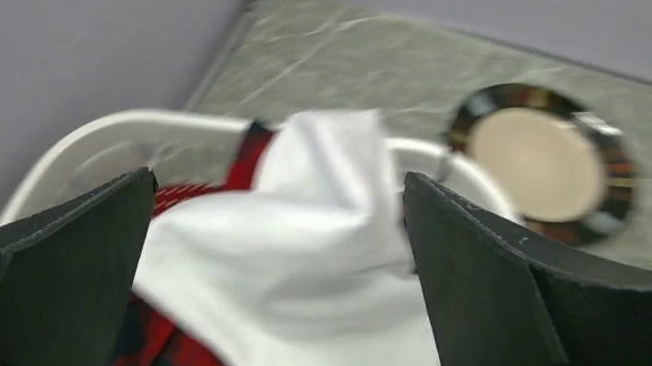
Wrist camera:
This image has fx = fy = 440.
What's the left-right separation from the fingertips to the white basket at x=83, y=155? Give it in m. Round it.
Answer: Measured left/right from the fingertips, the white basket at x=83, y=155 sits 0.18 metres left.
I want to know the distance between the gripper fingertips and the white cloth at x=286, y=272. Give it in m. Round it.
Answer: The white cloth at x=286, y=272 sits 0.13 metres from the gripper's fingertips.
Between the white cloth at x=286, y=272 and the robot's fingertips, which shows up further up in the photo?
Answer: The robot's fingertips are further up in the photo.
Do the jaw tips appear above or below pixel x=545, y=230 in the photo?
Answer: The jaw tips appear above pixel x=545, y=230 in the photo.
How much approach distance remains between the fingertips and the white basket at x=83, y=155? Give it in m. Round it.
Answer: For the fingertips to be even with the white basket at x=83, y=155, the arm must advance 0.14 metres.
